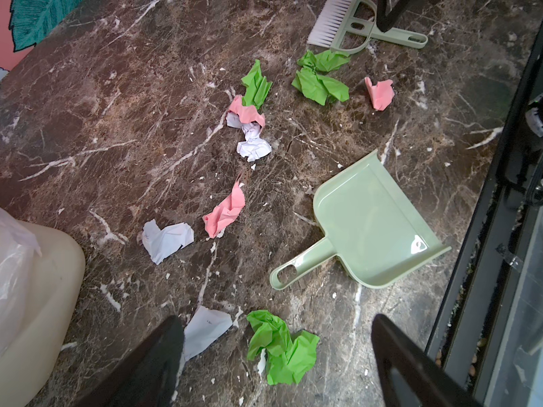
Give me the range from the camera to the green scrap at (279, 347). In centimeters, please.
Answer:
It's roughly 21.5 centimeters from the lens.
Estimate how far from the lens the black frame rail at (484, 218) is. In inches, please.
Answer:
10.2 inches from the camera.
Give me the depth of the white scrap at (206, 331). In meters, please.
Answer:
That's 0.246 meters.
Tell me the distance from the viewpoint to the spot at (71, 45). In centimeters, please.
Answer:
Estimated at 38.7 centimeters.
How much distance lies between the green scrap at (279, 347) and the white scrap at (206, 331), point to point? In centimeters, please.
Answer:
roughly 8.3 centimeters
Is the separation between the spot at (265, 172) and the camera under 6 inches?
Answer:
no
